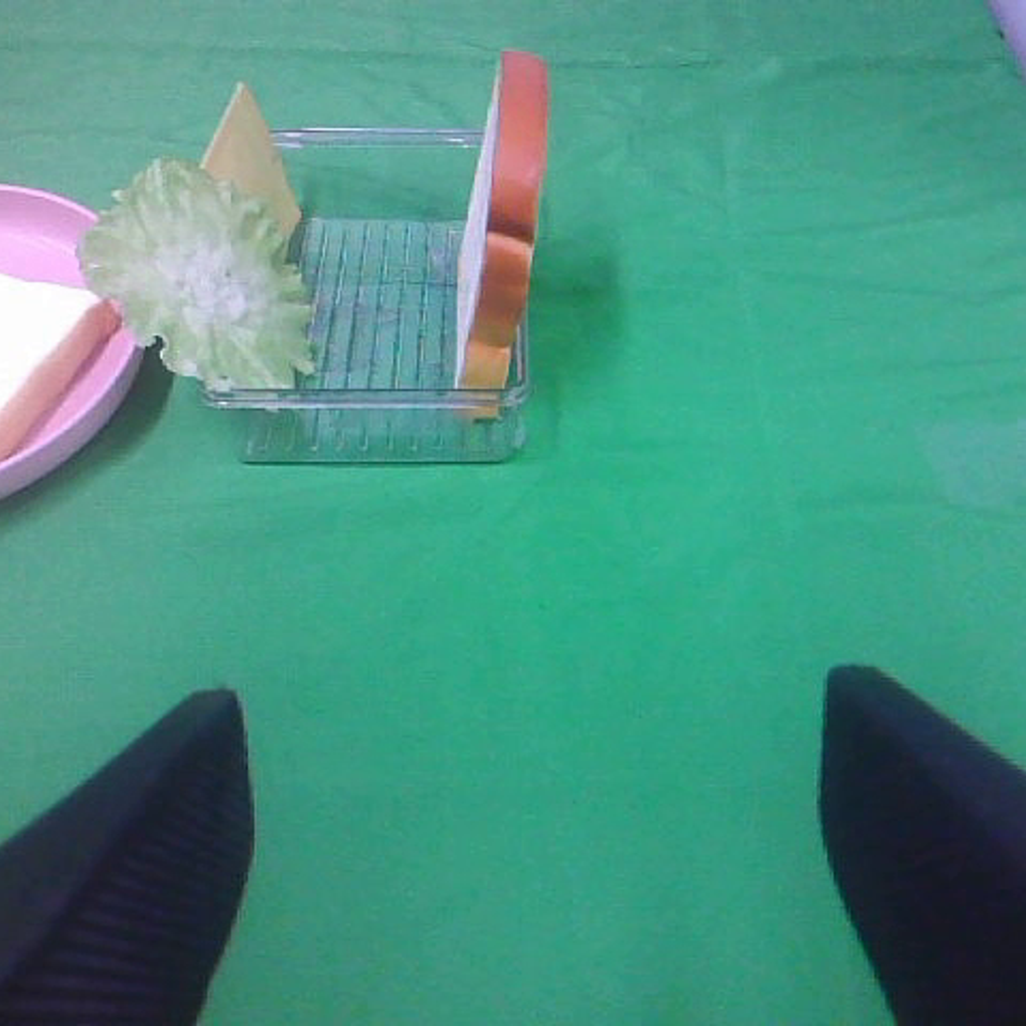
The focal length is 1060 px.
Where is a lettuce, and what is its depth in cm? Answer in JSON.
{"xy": [187, 255], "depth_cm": 44.4}
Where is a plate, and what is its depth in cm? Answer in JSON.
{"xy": [11, 229], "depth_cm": 53.6}
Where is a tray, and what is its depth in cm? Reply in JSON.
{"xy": [381, 400], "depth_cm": 43.5}
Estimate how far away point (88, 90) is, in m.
0.651
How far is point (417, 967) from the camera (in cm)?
32.8
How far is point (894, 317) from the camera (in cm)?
52.6
